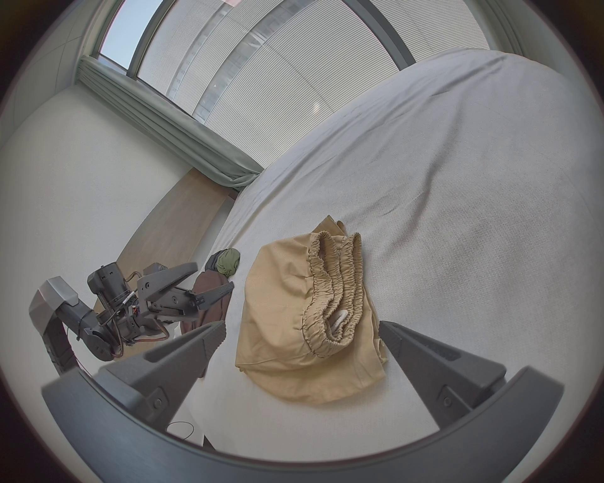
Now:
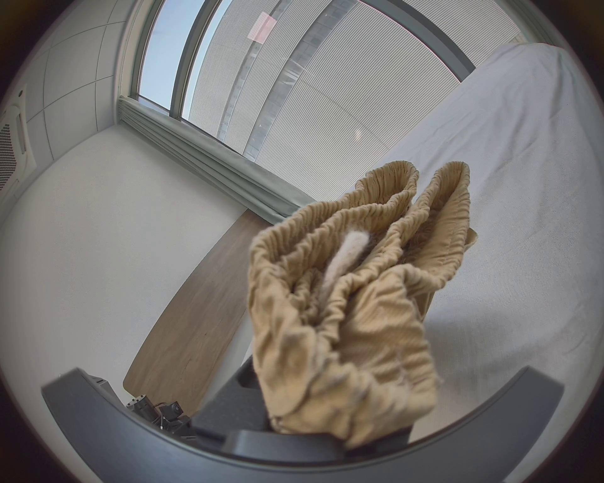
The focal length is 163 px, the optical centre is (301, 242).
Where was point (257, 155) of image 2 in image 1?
[207, 116]
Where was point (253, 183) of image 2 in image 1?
[200, 143]
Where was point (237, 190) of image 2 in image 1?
[184, 149]
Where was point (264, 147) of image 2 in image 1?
[216, 108]
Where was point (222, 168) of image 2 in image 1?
[171, 127]
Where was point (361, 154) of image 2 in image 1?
[300, 124]
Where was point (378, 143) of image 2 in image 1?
[315, 116]
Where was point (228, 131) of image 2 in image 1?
[179, 90]
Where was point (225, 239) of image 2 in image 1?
[171, 194]
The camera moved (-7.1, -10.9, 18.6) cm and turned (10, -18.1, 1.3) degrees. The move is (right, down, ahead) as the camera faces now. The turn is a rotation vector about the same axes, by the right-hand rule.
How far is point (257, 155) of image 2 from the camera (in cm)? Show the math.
Match in image 1: (207, 116)
Lens distortion: too large to triangulate
Depth ~ 111.7 cm
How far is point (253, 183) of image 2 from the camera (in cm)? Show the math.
Match in image 1: (200, 143)
Lens distortion: too large to triangulate
Depth ~ 111.6 cm
